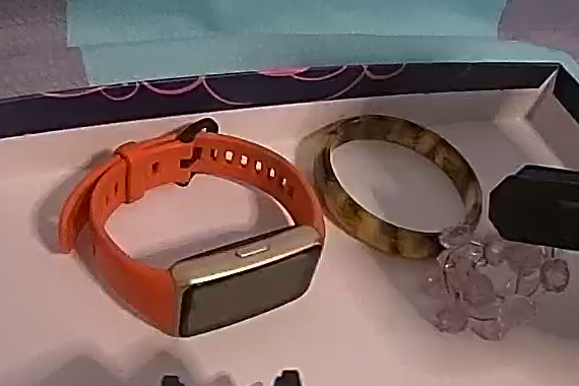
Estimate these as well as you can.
Am I right that the orange watch is wider than 0.052 m? (Y/N)
=> Y
Find the depth of the orange watch.
=> I'd say 0.152 m.
